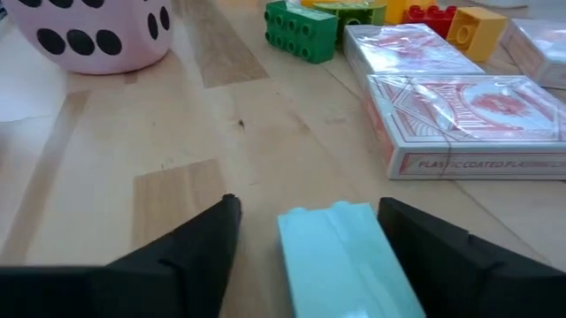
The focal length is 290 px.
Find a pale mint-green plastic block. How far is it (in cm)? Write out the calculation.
Position in the image: (348, 282)
Endpoints: (288, 272), (396, 257)
Size in pixels = √((396 − 288)² + (272 − 257)²) = 109 px
Real size ≈ 3.0 cm
Depth = focal length × real size ÷ size in pixels = 290 × 3.0 ÷ 109 = 8.0 cm
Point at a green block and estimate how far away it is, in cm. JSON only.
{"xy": [302, 26], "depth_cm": 21.1}
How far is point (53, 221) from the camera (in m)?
0.114
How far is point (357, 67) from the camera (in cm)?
20.2
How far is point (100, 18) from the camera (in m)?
0.175
